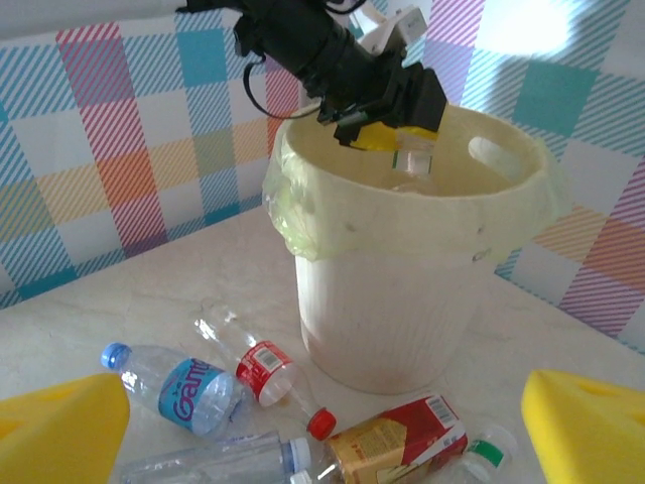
**Which of the bin seen at <402, 292> and the bottle seen at <411, 161> is closer to the fingertips?**
bin

